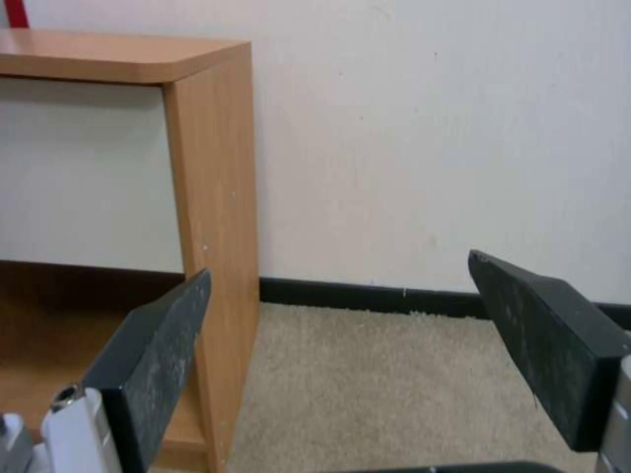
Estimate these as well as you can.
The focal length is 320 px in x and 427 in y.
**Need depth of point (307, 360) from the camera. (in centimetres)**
Looks like 69 centimetres.

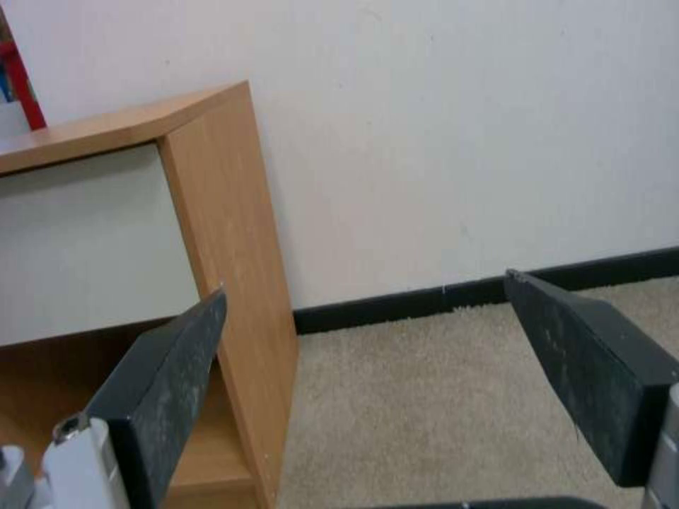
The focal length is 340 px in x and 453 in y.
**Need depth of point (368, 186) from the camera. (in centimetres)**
Looks like 72 centimetres.

